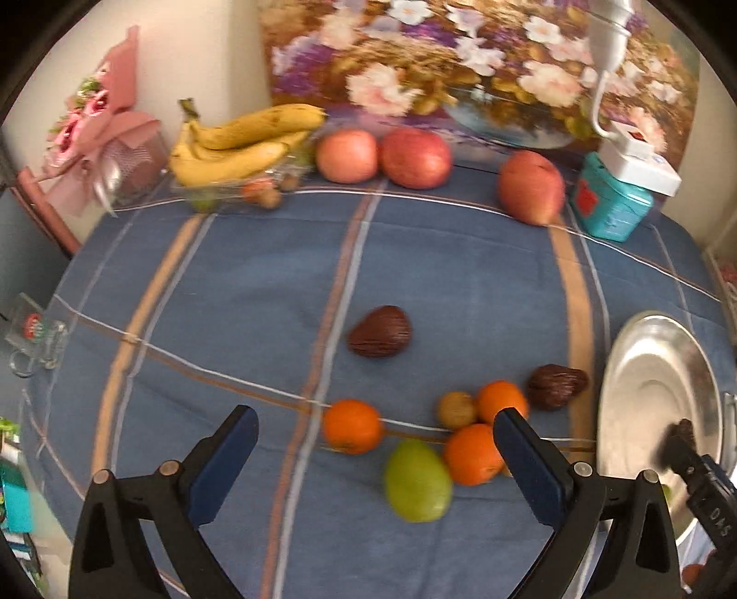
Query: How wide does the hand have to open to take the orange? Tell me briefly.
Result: The orange measures 38 mm across.
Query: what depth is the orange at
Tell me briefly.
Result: The orange sits 156 mm from the camera.
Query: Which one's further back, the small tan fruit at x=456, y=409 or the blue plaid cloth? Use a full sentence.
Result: Given the small tan fruit at x=456, y=409 and the blue plaid cloth, the farther one from the lens is the blue plaid cloth.
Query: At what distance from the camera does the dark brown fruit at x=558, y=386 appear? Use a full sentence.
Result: The depth of the dark brown fruit at x=558, y=386 is 158 mm.
